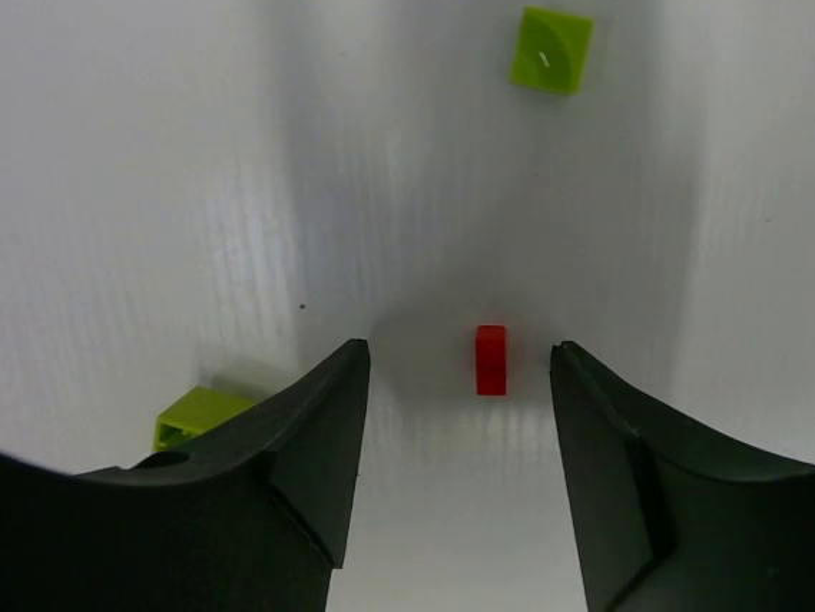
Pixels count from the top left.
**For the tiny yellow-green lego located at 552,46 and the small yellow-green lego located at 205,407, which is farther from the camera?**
The small yellow-green lego

